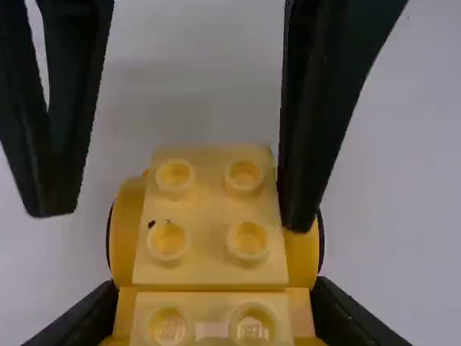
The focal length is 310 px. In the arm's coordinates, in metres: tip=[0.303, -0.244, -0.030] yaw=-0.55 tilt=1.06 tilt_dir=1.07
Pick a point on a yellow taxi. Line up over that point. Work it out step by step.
Yellow taxi: at (211, 229)
Going straight down, the gripper lands at: (215, 296)
Offset right in the image ~ 0.002 m
Offset up in the image ~ 0.007 m
Image right, in the arm's axes = (cos(yaw), sin(yaw)) = (cos(-0.55), sin(-0.55)) = (0.853, -0.523)
Image up, in the arm's axes = (-sin(yaw), cos(yaw)) = (0.523, 0.853)
Move = offset right * image right + offset up * image up = 0.002 * (0.853, -0.523) + 0.007 * (0.523, 0.853) = (0.005, 0.005) m
Target = tip + move = (0.303, -0.244) + (0.005, 0.005) = (0.308, -0.239) m
Length of the move = sqrt(0.005**2 + 0.005**2) = 0.007 m
Lined up before moving (within 0.02 m)? 0.007 < 0.02, so yes
